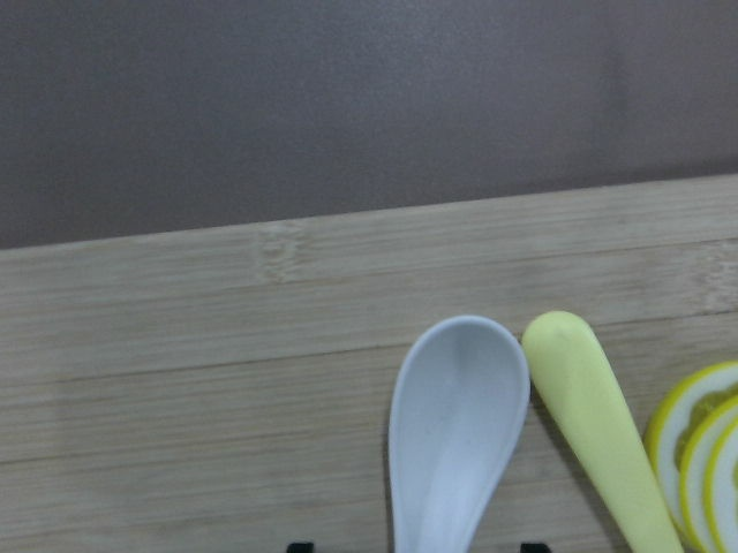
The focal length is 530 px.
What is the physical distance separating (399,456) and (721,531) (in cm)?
9.1

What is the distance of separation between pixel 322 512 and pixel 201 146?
0.403ft

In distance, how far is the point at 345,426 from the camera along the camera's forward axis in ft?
0.523

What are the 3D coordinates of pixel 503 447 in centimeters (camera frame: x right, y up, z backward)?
(3.8, -4.9, -15.1)

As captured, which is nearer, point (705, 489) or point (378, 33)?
point (705, 489)

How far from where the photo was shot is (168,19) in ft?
0.589

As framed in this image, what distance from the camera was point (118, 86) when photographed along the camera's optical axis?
0.178 meters

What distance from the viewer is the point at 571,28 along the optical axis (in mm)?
182

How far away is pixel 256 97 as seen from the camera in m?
0.179

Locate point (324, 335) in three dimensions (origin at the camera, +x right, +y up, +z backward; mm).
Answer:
(-14, -18, -160)

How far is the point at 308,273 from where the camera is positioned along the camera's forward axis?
0.161m

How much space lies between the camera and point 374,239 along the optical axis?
0.162m

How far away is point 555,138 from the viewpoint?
0.594ft

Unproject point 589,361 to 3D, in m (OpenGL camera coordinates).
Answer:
(0.063, -0.025, -0.152)

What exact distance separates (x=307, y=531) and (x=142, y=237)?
0.331 ft

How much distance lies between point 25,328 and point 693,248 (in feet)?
0.668

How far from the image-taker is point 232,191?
178 mm

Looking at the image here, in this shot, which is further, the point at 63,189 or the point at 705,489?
the point at 63,189

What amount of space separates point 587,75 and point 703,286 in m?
0.079

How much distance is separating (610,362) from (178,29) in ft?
0.579
